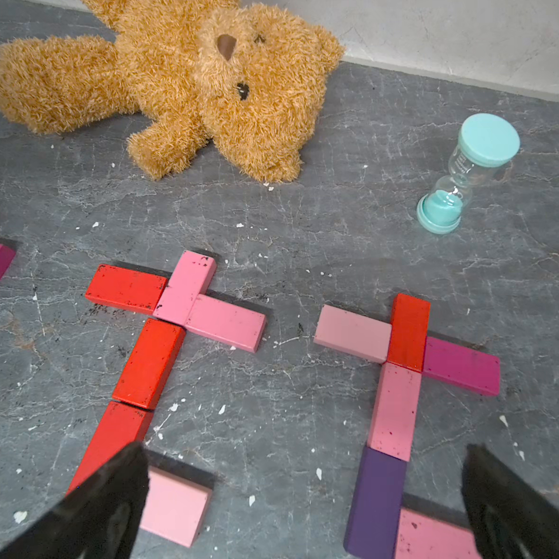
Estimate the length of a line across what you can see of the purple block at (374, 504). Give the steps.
True size ≈ 3.3 cm
Endpoints: (352, 500), (400, 509)
Size in the image = √((400 − 352)² + (509 − 500)²) = 49 px
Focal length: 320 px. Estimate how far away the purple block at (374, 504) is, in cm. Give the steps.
Depth = focal length × true size / size in the image = 320 × 3.3 / 49 = 21.6 cm
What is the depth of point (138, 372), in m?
0.242
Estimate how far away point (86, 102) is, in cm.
31.0
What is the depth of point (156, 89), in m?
0.305
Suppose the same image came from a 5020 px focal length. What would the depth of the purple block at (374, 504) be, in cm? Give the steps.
Depth = focal length × true size / size in the image = 5020 × 3.3 / 49 = 338.1 cm
